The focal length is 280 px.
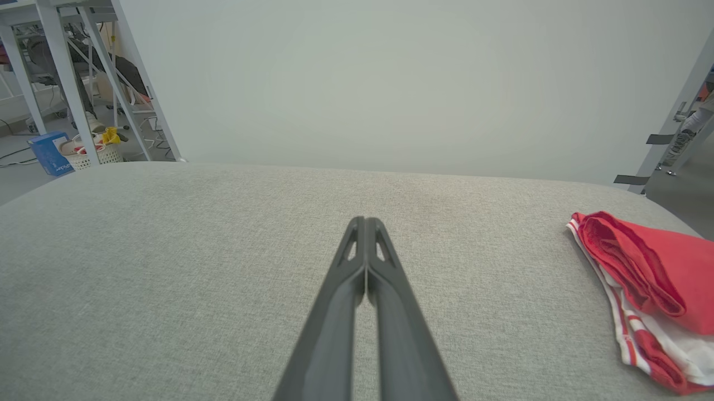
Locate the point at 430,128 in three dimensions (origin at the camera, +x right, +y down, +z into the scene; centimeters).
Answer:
(16.9, -15.7, 61.5)

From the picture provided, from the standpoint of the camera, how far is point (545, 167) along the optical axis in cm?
60.1

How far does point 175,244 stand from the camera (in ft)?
1.01

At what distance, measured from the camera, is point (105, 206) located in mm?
390

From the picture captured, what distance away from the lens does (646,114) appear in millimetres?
497

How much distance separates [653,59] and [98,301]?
86.7cm

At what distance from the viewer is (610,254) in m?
0.25

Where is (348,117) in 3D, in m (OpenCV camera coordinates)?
(-0.015, -0.192, 0.647)

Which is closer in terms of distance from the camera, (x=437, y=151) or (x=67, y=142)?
(x=437, y=151)

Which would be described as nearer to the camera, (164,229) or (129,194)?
(164,229)

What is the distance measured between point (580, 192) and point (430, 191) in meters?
0.23

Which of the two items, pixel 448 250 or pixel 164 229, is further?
pixel 164 229

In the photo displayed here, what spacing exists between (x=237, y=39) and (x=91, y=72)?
2.39 metres

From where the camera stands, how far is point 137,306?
0.24 meters

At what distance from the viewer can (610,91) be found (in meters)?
0.49

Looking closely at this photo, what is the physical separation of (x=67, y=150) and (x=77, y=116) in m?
0.56

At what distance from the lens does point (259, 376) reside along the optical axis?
194 millimetres

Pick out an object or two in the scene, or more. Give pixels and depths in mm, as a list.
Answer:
- garment [641,290]: 202 mm
